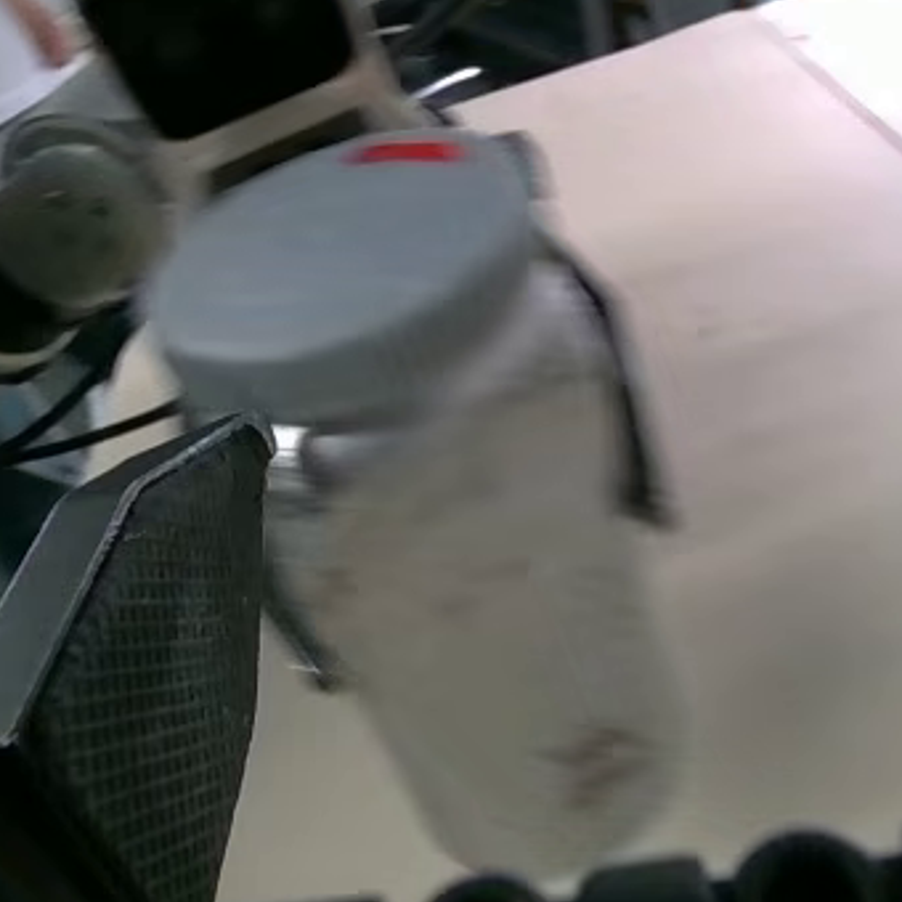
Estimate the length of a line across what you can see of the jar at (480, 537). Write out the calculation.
Actual size ≈ 12.0 cm
Opposite edges: (308, 157), (622, 848)
Apparent size = √((622 - 308)² + (848 - 157)²) = 759 px
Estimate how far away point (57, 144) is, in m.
0.268
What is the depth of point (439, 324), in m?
0.112
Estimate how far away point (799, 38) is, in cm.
63.3
